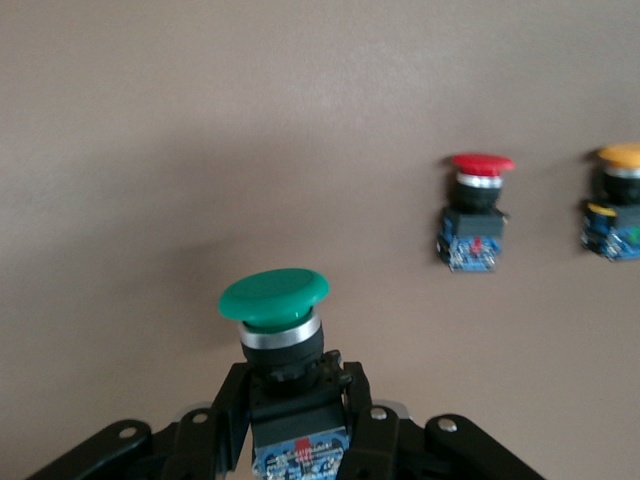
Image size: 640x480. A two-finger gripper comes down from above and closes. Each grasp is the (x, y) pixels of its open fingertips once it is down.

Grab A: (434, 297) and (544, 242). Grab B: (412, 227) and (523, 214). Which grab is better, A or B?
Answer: B

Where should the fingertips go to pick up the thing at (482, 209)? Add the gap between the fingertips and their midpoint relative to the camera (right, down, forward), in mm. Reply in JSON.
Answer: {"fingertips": [[431, 209], [511, 211]], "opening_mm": 59, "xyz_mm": [104, -21, 269]}

